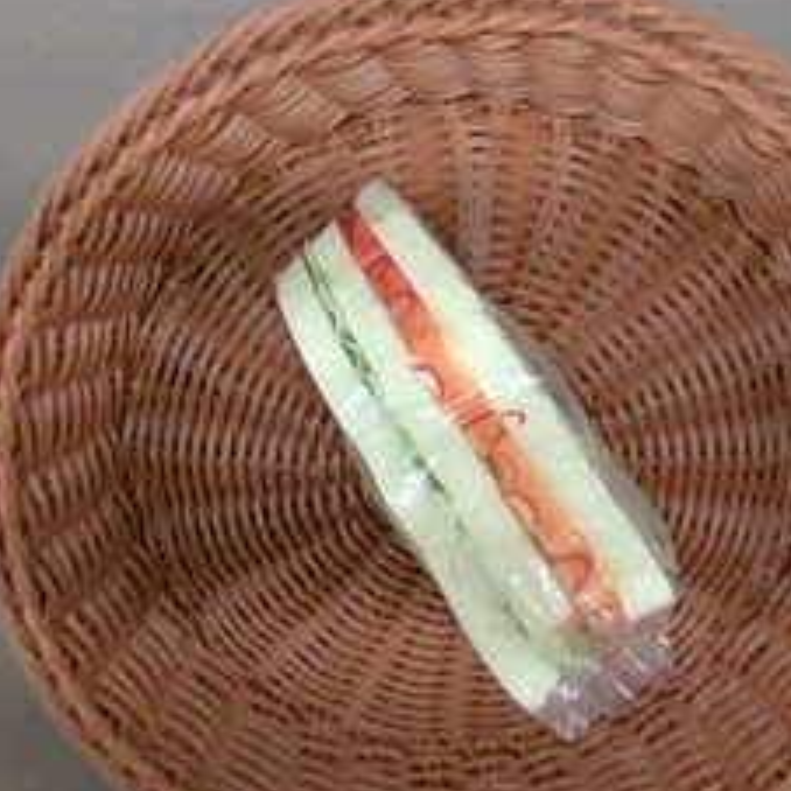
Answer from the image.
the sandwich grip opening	56 mm
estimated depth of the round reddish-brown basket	434 mm
